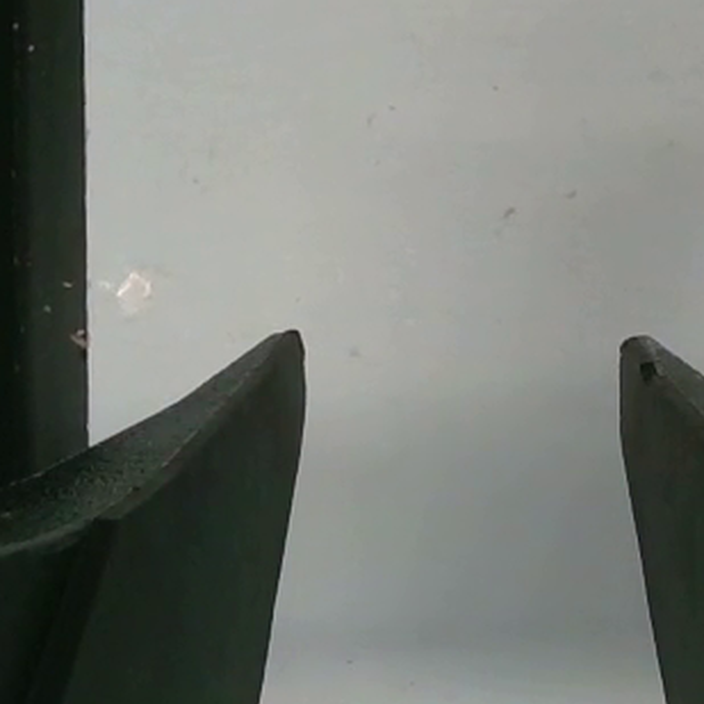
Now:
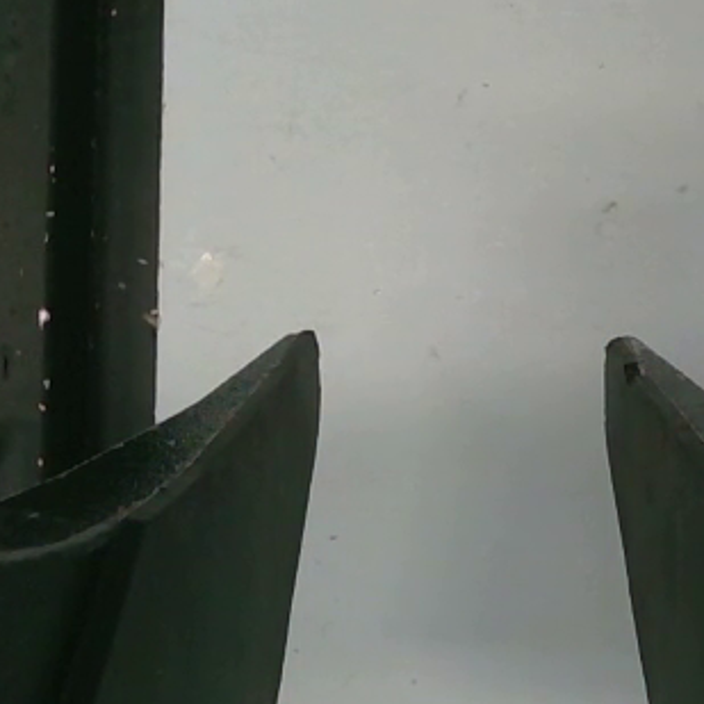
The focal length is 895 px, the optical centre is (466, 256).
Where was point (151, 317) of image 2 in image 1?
[79, 338]
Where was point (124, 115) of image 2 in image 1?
[45, 145]
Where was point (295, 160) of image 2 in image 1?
[216, 182]
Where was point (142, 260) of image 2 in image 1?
[67, 283]
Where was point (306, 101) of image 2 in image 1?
[225, 127]
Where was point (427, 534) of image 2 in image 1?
[355, 521]
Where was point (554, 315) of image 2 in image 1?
[463, 313]
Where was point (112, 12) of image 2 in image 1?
[30, 48]
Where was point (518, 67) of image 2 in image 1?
[420, 91]
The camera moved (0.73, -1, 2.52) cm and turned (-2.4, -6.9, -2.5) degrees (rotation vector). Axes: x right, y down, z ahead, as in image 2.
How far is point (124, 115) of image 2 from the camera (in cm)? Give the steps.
Match in image 1: (45, 145)
Lens distortion: small
Without the rotation = (45, 145) rotated by (2.4, 6.9, 2.5) degrees = (174, 98)
Parallax in x = 174 − 124 = 50 px
Pixels from centre = 174 − 466 = -292 px
Depth = (focal length × move right − pixels from centre × move ahead) ÷ parallax = (895 × 0.73 − (-292) × 2.52) ÷ 50 = (653.35 − (-735.84)) ÷ 50 = 1389.19 ÷ 50 = 27.8 cm
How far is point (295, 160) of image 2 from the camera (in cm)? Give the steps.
Match in image 1: (216, 182)
Lens distortion: small
Without the rotation = (216, 182) rotated by (2.4, 6.9, 2.5) degrees = (332, 138)
Parallax in x = 332 − 295 = 37 px
Pixels from centre = 332 − 466 = -134 px
Depth = (focal length × move right − pixels from centre × move ahead) ÷ parallax = (895 × 0.73 − (-134) × 2.52) ÷ 37 = (653.35 − (-337.68)) ÷ 37 = 991.03 ÷ 37 = 26.8 cm
